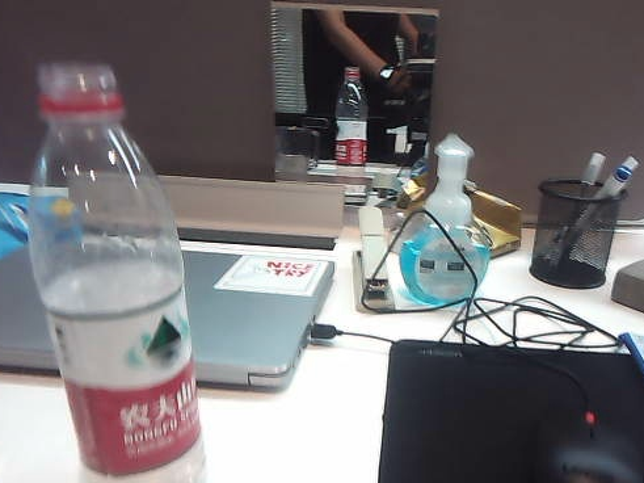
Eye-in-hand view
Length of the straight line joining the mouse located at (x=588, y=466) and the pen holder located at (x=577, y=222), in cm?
35.6 cm.

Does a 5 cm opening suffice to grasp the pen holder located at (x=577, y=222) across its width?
No.

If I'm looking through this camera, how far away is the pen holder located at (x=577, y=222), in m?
0.625 m.

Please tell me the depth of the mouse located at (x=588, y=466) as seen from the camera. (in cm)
33.0 cm.

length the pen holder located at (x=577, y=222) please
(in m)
0.119 m.

